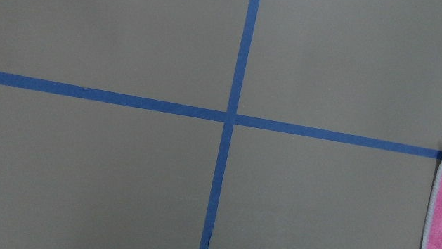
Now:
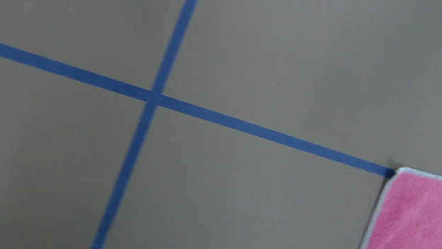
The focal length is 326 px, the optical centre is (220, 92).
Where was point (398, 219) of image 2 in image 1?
out of view
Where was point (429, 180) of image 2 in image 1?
out of view
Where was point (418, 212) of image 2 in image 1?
out of view
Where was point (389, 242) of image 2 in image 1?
out of view
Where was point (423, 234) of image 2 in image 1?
out of view
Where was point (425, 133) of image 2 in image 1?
out of view
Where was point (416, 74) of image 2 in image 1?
out of view
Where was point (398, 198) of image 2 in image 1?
out of view
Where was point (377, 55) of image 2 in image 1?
out of view
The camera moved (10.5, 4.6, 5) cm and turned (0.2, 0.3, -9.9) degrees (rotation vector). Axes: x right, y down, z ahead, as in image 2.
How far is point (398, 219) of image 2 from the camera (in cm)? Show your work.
In image 1: out of view, so can't triangulate
Depth by eye ≈ 36.1 cm
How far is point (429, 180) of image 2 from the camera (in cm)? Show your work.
In image 1: out of view, so can't triangulate
Depth by eye ≈ 36.6 cm
